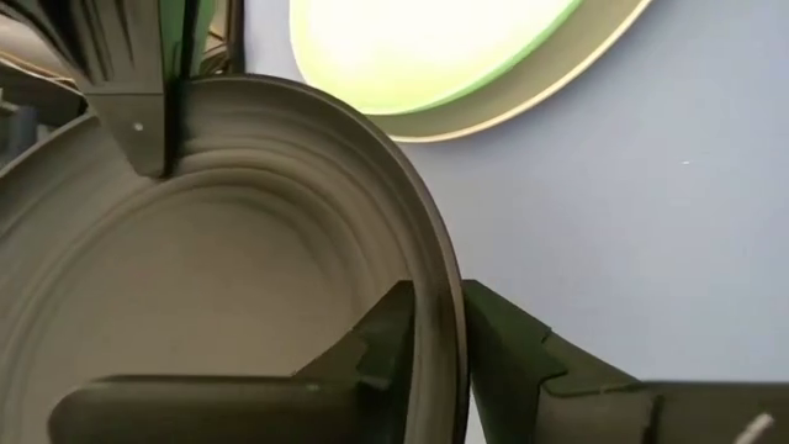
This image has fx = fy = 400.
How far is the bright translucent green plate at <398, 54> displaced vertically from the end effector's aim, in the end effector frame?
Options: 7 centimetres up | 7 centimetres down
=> 7 centimetres up
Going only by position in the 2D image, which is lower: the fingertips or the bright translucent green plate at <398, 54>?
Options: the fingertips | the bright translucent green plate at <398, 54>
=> the fingertips
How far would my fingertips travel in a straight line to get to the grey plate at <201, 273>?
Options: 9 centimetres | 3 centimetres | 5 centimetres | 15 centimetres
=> 9 centimetres
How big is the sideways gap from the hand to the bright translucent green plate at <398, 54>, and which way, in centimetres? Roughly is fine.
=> 1 centimetre left
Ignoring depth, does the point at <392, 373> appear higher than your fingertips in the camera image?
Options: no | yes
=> no
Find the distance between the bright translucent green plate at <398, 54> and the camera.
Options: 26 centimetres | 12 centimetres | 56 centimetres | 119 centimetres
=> 26 centimetres
